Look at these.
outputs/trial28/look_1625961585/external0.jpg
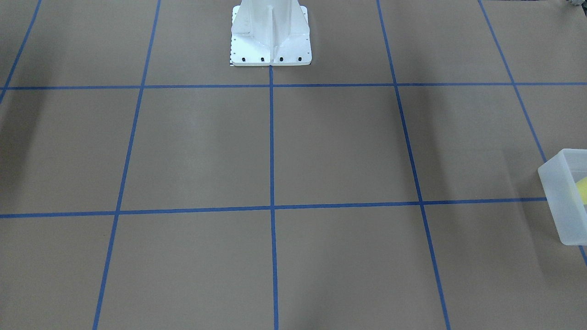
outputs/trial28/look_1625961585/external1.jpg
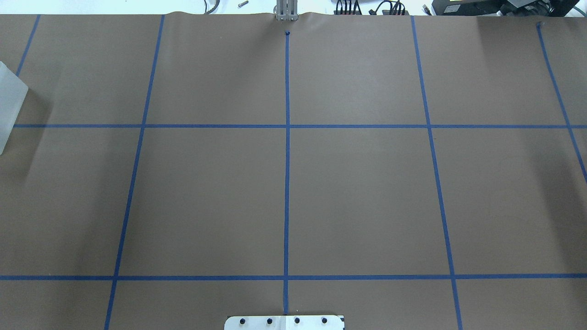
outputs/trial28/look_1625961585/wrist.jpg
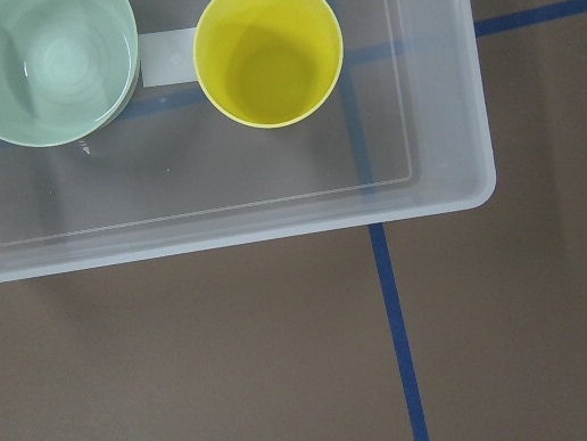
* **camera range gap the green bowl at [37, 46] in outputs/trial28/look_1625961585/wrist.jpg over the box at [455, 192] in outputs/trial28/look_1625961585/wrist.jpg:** 0.061 m
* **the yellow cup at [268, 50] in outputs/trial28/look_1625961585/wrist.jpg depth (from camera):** 0.346 m
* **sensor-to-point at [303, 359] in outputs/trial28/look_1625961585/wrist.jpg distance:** 0.362 m
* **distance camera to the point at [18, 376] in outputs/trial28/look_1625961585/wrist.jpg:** 0.361 m
